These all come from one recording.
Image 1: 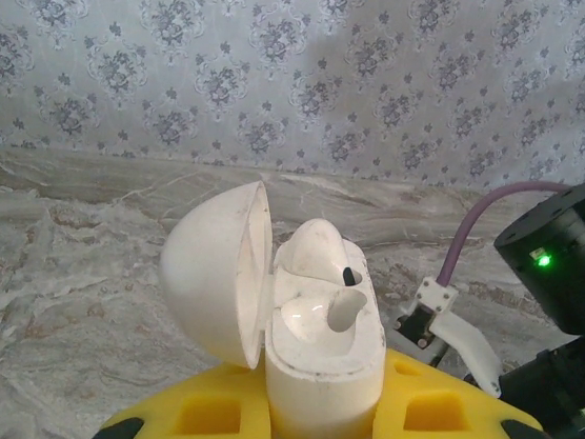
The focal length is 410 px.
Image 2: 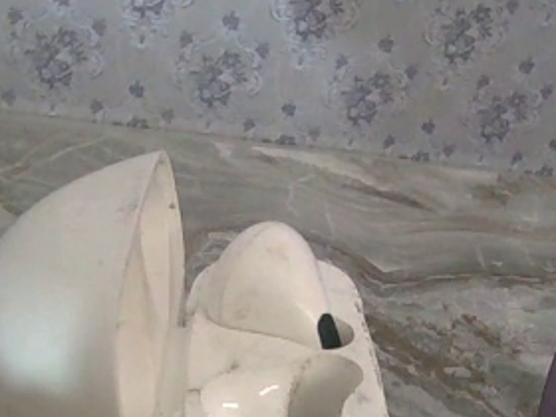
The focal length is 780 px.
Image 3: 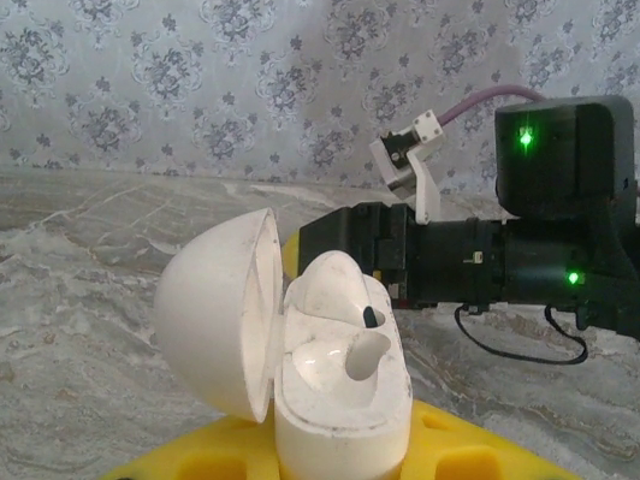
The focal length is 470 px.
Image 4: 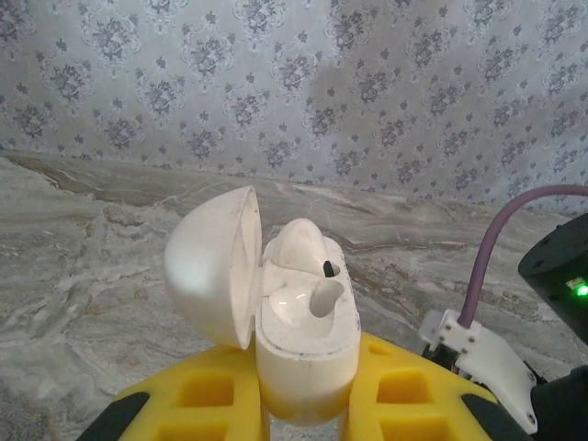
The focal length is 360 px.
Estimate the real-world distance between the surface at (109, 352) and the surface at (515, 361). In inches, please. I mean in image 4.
Around 12.7 in.

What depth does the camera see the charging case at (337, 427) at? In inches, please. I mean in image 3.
Around 2.4 in.

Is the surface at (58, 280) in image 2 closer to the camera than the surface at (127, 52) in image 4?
Yep.

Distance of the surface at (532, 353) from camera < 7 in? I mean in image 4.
Nope.

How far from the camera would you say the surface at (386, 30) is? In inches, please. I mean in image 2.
Around 22.5 in.

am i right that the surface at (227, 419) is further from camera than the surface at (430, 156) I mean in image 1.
Nope.

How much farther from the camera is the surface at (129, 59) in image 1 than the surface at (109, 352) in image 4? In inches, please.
6.2 in.

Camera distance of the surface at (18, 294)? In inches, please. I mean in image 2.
Around 2.8 in.

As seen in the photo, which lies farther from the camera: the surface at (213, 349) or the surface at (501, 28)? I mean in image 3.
The surface at (501, 28).

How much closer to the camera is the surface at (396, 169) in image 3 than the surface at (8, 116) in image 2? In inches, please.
8.2 in.

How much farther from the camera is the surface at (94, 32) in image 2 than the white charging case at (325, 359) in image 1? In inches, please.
18.9 in.

